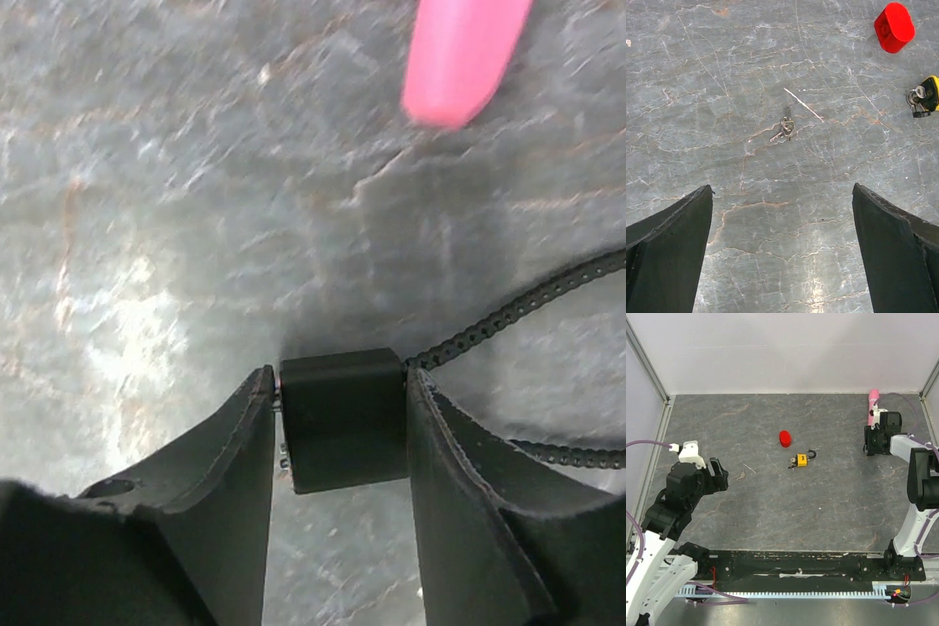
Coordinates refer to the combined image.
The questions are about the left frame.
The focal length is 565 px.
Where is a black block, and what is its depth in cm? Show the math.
Position in the image: (342, 419)
Edge pixels: (339, 354), (355, 485)
Apparent span = √((355 - 339)² + (485 - 354)²) = 132 px
Physical span ≈ 3.5 cm
Distance = focal length · physical span / apparent span = 565 · 3.5 / 132 = 15.0 cm
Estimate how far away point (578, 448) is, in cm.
16.1
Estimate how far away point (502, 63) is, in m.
0.133
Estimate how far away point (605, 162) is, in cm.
14.5
